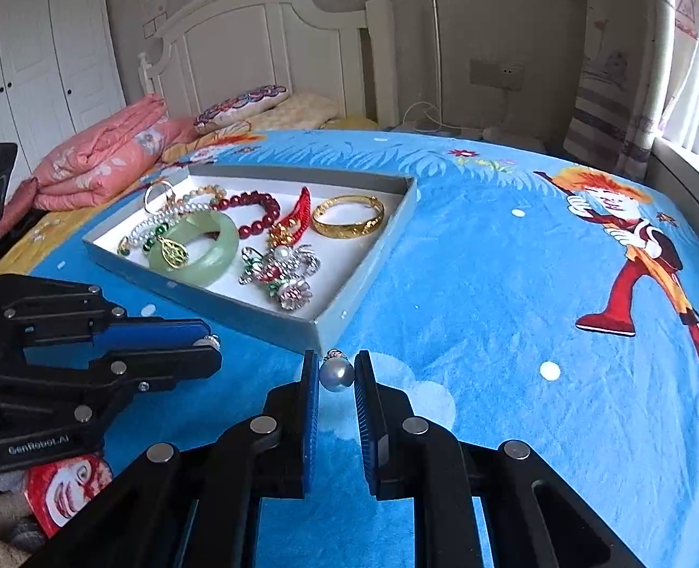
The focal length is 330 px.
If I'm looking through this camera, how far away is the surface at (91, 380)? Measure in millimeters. 92
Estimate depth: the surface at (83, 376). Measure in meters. 0.091
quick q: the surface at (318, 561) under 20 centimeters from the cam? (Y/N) Y
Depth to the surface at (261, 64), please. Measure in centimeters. 113.3
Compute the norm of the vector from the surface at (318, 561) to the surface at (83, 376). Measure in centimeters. 11.6
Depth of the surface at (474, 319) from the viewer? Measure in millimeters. 184
